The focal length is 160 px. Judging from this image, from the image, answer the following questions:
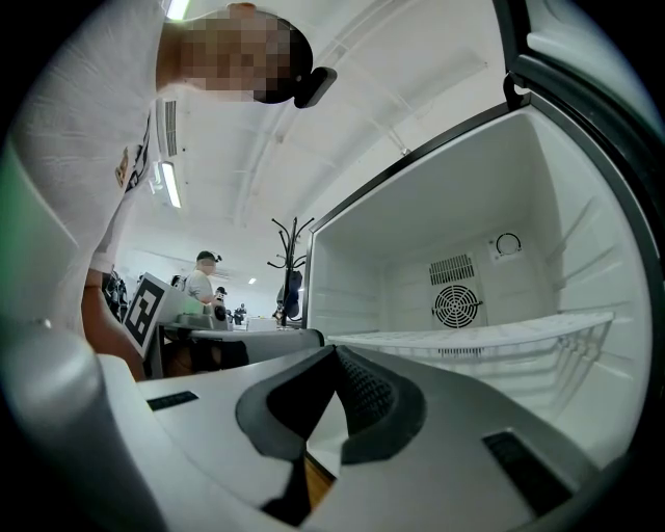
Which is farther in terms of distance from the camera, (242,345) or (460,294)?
(460,294)

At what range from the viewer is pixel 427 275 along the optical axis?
0.322 m

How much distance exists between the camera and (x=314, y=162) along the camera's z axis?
2565 mm

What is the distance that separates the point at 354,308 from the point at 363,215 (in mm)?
197

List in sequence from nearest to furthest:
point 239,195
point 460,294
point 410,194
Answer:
1. point 410,194
2. point 460,294
3. point 239,195

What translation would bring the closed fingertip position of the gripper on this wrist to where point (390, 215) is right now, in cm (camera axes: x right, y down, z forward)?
(9.8, -13.8, 13.7)

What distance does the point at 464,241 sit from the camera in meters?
0.267

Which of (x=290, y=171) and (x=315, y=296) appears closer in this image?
(x=315, y=296)

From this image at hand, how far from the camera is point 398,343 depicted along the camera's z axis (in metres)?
0.163

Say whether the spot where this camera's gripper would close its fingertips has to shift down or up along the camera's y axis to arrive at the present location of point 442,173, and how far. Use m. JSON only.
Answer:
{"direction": "up", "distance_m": 0.172}

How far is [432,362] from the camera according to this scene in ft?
0.865

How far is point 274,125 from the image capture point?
6.089 feet

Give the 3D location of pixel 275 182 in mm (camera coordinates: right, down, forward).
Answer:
(-1180, -1715, 2839)

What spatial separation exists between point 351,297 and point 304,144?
9.640ft

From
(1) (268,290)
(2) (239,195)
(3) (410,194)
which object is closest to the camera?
(3) (410,194)

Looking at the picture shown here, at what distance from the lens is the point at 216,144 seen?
192.9 centimetres

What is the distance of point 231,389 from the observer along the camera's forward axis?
0.047 metres

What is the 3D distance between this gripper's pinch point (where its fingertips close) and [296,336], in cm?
2.2

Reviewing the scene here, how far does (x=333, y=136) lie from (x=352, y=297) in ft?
9.456

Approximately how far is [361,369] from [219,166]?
12.148 feet

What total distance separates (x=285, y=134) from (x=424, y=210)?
2894 millimetres

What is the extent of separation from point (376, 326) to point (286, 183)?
3.302 metres

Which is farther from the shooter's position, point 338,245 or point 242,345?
point 338,245

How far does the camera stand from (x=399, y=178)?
0.176 m

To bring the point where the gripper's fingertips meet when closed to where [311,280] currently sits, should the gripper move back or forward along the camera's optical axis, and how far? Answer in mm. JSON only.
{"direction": "forward", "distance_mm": 183}

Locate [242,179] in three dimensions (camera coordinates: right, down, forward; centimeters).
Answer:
(-183.5, -176.5, 264.6)

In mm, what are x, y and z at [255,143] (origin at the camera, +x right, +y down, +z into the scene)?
(-1337, -2085, 2085)
